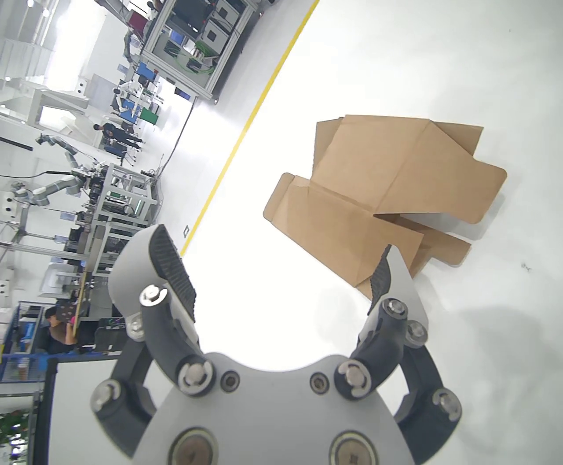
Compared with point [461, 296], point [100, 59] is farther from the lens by 205.6 inches.
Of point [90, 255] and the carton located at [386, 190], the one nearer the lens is the carton located at [386, 190].
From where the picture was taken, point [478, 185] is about 4.9 inches away.
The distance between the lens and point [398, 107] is 8.5 inches.
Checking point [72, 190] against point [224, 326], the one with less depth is point [224, 326].
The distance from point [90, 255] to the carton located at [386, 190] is 166.9 inches.
